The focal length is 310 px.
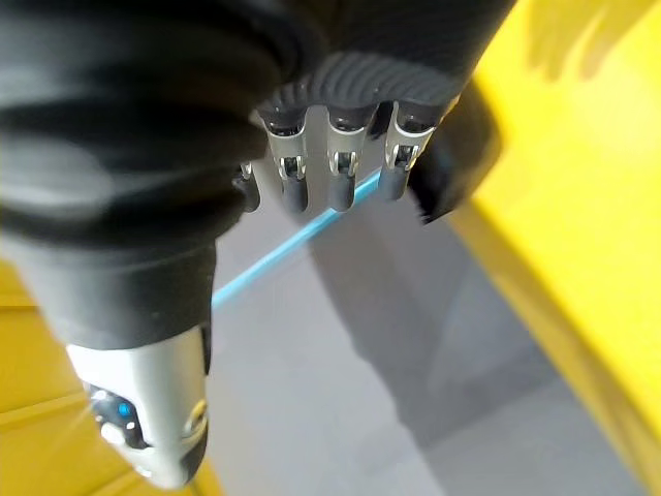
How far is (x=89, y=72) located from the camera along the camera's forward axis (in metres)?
0.036

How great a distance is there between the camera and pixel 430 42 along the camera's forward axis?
0.064m

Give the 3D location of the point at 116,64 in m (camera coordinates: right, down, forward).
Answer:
(-0.024, -0.023, 0.036)

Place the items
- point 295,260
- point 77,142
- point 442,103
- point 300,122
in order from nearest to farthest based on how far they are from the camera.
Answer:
point 77,142
point 442,103
point 300,122
point 295,260

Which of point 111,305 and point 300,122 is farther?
point 300,122

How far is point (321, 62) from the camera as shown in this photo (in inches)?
2.47

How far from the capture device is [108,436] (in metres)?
0.067

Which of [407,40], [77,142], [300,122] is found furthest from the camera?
[300,122]

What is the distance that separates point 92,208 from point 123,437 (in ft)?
0.172

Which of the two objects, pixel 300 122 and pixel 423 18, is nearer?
pixel 423 18

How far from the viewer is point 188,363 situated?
66 millimetres

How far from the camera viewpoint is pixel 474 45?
6.8 cm

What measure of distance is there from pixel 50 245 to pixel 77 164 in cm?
1.3

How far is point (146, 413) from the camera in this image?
66mm

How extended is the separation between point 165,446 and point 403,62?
0.102 meters

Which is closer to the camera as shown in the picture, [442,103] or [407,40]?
[407,40]

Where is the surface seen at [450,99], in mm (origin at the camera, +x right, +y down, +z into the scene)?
(36, -44, 87)

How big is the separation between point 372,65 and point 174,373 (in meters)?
0.077

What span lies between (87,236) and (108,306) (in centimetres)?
1.3

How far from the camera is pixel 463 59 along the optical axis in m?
0.070

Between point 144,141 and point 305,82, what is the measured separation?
42 mm

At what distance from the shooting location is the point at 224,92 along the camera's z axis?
0.154 feet

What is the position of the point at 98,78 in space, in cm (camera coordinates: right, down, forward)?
(-2.6, -2.1, 3.7)
